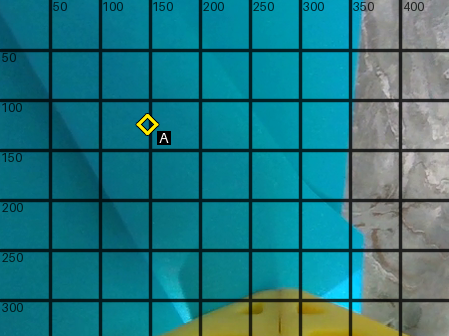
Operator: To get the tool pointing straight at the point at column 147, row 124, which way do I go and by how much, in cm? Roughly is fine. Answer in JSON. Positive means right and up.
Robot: {"right_cm": -2, "up_cm": 5}
